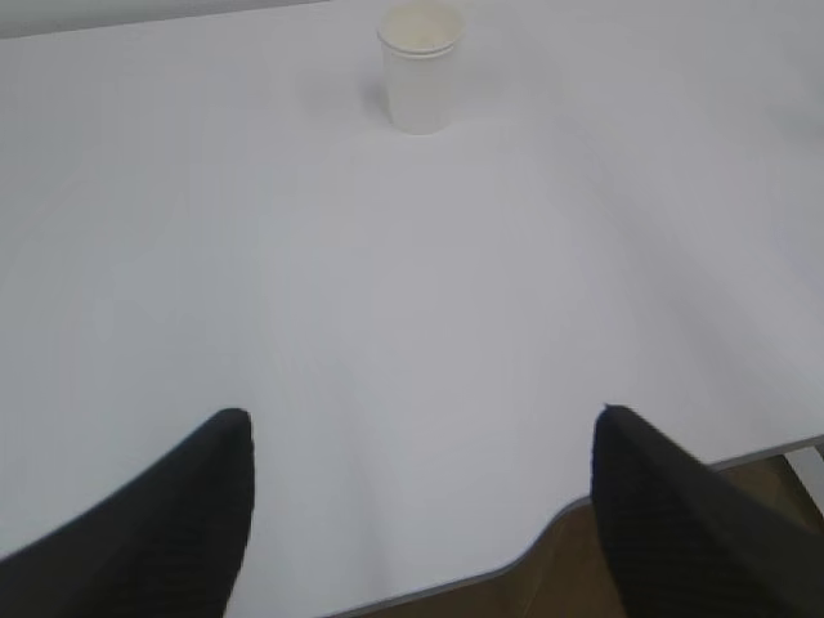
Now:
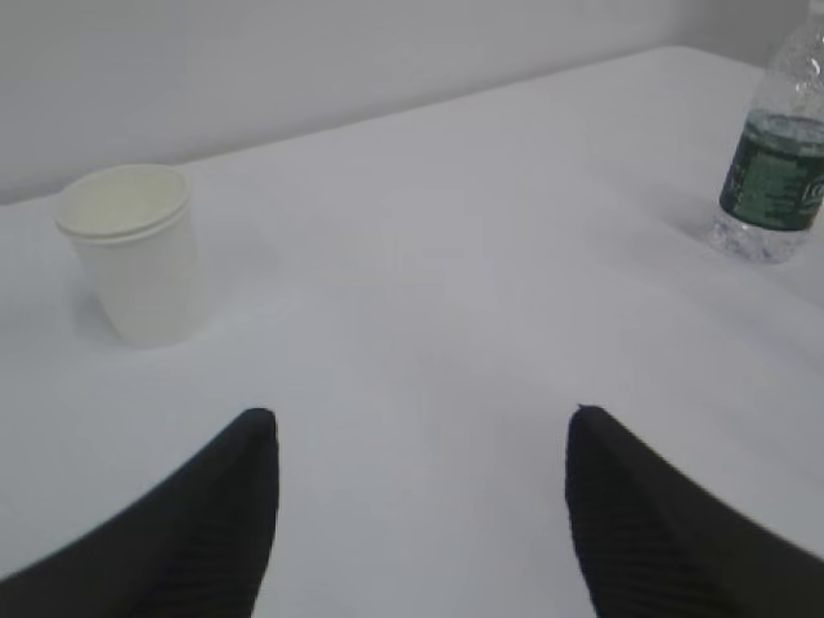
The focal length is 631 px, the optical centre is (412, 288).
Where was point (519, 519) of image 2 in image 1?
[632, 293]
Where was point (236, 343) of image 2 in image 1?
[467, 143]
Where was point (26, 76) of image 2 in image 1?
out of view
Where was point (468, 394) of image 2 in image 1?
[621, 214]
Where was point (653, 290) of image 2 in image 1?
[795, 172]
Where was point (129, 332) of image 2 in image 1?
[401, 121]
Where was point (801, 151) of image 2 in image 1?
out of view
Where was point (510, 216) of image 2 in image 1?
[699, 86]
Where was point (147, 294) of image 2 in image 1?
[421, 97]
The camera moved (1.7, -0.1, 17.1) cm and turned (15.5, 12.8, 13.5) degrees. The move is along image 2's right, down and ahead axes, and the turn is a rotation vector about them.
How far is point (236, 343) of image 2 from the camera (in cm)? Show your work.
Same point in image 1: (467, 143)
Lens distortion: small
Without the rotation = (467, 143) rotated by (-15.5, -12.8, -13.5) degrees = (311, 323)
Shift in x = 311 − 236 = 75 px
Pixels from centre = 311 − 412 = -101 px
Depth = (focal length × move right − pixels from centre × move ahead) / shift = (631 × 1.7 − (-101) × 17.1) / 75 = (1072.7 − (-1727.1)) / 75 = 2799.8 / 75 = 37.3 cm
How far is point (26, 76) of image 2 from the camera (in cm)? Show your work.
Same point in image 1: out of view, so can't triangulate
Depth ≈ 48.6 cm
